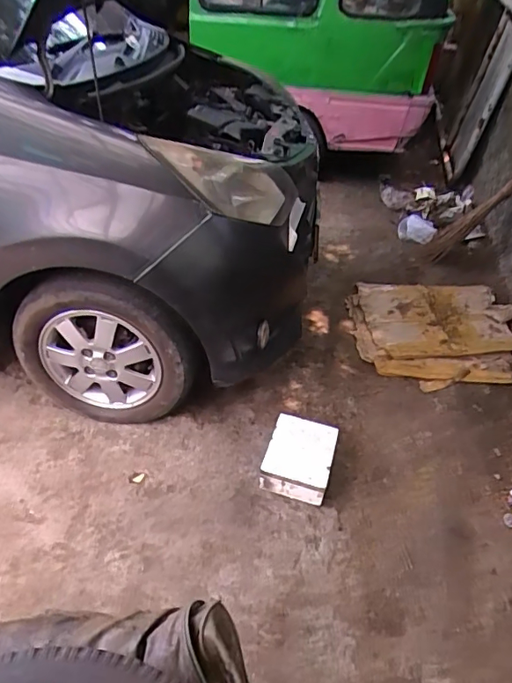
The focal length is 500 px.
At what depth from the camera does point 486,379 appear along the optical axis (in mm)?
1904

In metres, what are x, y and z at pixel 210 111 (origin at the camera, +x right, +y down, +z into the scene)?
(-0.158, -0.804, 1.749)

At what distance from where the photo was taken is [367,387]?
6.047 feet

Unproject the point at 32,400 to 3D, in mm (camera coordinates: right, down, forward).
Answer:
(-789, 210, 1770)

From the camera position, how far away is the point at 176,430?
1683mm

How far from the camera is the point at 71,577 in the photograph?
1263 millimetres

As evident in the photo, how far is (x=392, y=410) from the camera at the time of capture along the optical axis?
1.762 m

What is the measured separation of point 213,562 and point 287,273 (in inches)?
33.29

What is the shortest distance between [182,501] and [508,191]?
6.647 ft

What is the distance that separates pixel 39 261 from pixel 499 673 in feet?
5.705

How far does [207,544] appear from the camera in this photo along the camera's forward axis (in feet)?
4.386

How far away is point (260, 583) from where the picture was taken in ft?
4.195

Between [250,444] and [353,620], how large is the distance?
1.916ft

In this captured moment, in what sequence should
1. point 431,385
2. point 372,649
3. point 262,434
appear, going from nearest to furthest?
point 372,649, point 262,434, point 431,385

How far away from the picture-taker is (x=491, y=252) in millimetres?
2482

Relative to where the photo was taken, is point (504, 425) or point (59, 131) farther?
point (504, 425)

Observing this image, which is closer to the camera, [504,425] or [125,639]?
[125,639]

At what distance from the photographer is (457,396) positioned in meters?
1.838

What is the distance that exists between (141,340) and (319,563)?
80.3 cm

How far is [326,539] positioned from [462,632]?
38.5 cm

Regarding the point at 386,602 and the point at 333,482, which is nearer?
the point at 386,602

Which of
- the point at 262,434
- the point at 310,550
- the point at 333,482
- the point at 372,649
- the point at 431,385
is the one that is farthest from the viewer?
the point at 431,385

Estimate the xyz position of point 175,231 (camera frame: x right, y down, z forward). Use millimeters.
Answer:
(-234, -319, 1455)
